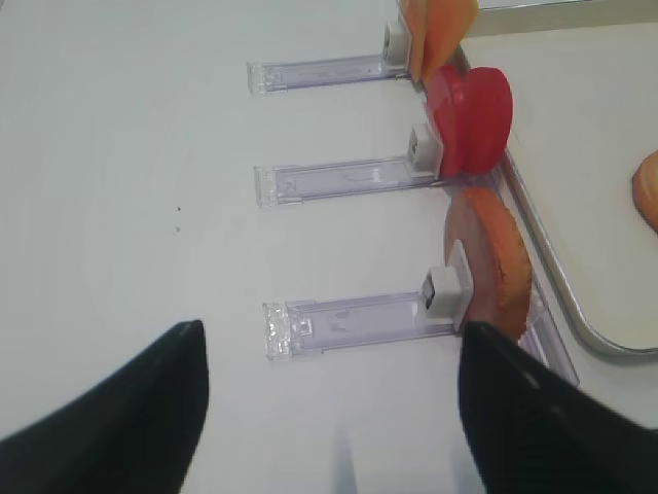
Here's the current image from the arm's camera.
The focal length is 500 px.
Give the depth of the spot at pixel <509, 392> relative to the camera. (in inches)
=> The depth is 3.7 in.
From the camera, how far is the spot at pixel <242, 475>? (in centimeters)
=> 29.3 cm or so.
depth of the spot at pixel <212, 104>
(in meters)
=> 0.486 m, roughly.
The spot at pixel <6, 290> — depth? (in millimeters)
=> The depth is 380 mm.
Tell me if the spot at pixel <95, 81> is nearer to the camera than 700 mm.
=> yes
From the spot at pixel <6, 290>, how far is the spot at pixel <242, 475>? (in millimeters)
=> Roughly 231 mm in a straight line.
